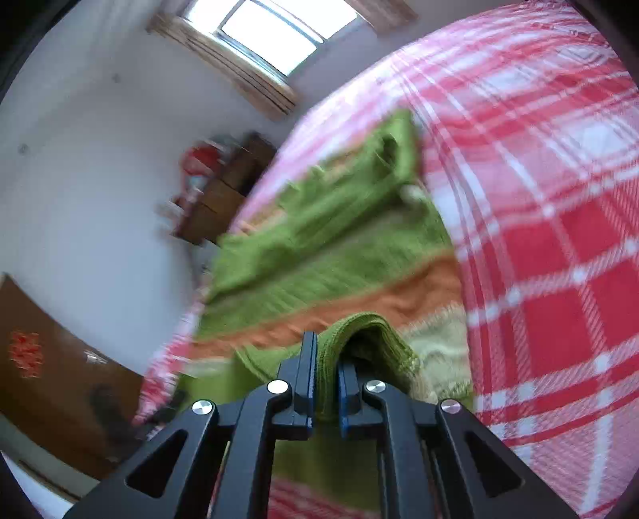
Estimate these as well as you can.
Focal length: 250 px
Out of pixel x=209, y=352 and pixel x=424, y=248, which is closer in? Pixel x=424, y=248, it seems.
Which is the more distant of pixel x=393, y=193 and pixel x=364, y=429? Pixel x=393, y=193.
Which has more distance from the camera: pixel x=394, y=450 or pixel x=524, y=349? It would be pixel x=524, y=349.
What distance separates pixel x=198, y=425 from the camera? About 5.6 cm from the camera.
